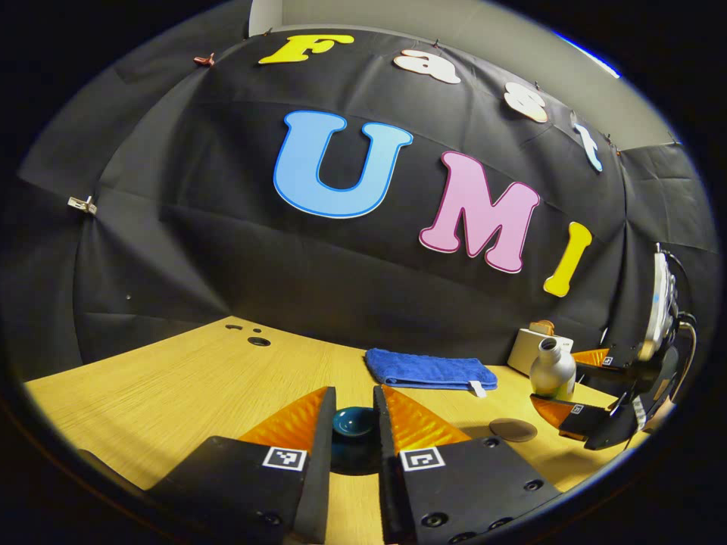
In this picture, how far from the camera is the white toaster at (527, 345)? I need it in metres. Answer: Roughly 0.677 m
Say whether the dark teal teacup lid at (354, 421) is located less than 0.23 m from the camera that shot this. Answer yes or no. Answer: Yes
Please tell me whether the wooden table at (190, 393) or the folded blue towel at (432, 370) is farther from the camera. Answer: The folded blue towel
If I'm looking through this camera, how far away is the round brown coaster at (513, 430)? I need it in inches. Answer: Roughly 10.0 in
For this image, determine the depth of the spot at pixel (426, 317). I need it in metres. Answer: Roughly 0.694 m
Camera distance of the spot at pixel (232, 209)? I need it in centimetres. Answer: Roughly 58.6 cm
